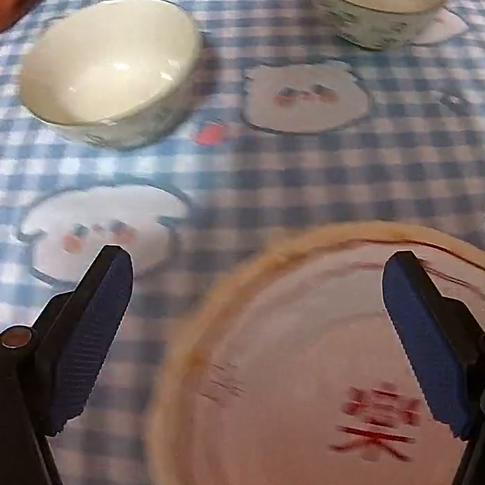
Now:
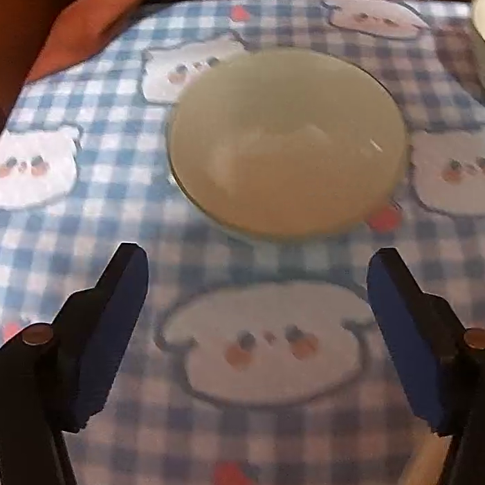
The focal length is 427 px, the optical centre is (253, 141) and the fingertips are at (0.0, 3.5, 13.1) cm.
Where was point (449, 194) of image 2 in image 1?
[278, 116]
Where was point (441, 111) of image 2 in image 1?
[288, 49]
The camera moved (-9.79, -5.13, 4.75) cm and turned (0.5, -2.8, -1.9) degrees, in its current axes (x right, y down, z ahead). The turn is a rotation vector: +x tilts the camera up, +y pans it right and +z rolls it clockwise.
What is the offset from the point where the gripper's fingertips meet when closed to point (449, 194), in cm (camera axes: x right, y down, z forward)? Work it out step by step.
Same point in image 1: (278, 116)
Lens distortion: too large to triangulate
Estimated depth ≈ 26.4 cm
Right of the camera ≈ 13.1 cm
Down from the camera ≈ 3.6 cm
From the fingertips = (right, down, depth) − fingertips = (13.1, 3.6, 26.4) − (0.0, 3.5, 13.1) = (13.1, 0.1, 13.3) cm
Between the fingers? no
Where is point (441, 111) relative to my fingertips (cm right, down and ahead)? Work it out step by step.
Same point in image 1: (288, 49)
Lens distortion: too large to triangulate
Estimated depth ≈ 31.1 cm
Right of the camera ≈ 14.7 cm
Down from the camera ≈ -2.3 cm
From the fingertips = (right, down, depth) − fingertips = (14.7, -2.3, 31.1) − (0.0, 3.5, 13.1) = (14.7, -5.8, 18.0) cm
Between the fingers? no
